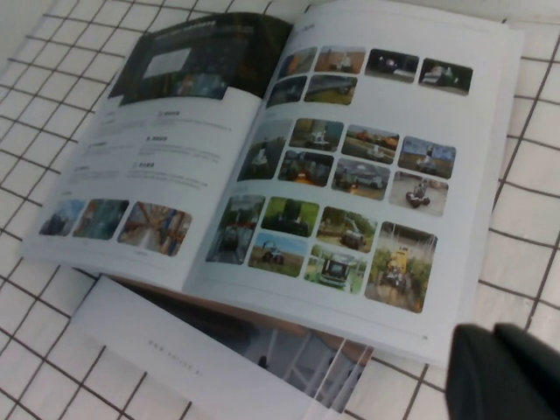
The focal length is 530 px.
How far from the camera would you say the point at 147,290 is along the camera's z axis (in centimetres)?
44.1

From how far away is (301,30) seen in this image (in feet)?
1.69

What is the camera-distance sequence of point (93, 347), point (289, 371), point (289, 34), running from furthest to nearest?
point (289, 34) → point (93, 347) → point (289, 371)

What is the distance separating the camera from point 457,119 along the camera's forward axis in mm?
420

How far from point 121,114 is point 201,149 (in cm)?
13.7

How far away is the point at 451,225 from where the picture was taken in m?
0.39

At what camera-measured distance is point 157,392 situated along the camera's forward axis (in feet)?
1.35

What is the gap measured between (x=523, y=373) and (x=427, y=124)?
13.71 inches

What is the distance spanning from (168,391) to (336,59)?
310 mm

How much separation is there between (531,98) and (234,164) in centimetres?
25.0

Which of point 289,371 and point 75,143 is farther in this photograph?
point 75,143

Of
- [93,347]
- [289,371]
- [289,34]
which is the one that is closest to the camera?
[289,371]

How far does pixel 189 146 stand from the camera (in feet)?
1.58

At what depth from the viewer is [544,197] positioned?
0.39 metres

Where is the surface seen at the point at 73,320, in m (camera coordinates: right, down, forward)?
(-0.178, 0.086, 0.464)

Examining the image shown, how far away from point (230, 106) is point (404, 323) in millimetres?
255

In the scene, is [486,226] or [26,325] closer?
[486,226]

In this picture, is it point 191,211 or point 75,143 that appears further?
point 75,143

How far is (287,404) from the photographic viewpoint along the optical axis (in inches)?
14.51

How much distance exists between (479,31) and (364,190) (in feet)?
0.59

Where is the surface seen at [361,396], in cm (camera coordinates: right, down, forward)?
(5.7, 12.0, 36.6)

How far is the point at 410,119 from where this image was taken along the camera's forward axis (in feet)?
1.38

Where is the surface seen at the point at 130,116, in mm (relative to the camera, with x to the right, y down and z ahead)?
(-151, -108, 547)
